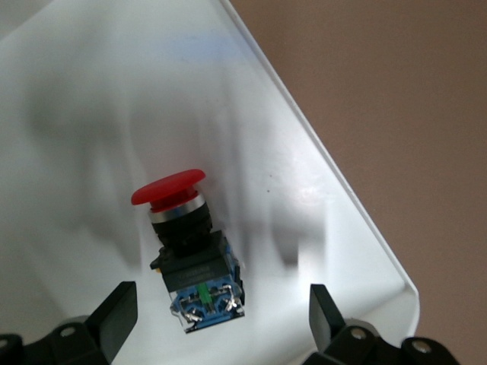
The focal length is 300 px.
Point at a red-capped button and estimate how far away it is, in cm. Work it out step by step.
Position in the image: (173, 190)
Opposite edges: (136, 205), (200, 180)
Size in the image = sqrt((200 - 136)^2 + (205 - 180)^2) = 69 px
Physical size ≈ 3.4 cm
Distance = focal length * physical size / size in the image = 300 * 3.4 / 69 = 14.8 cm
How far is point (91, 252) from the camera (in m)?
0.176
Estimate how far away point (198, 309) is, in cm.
15.0
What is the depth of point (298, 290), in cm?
18.0
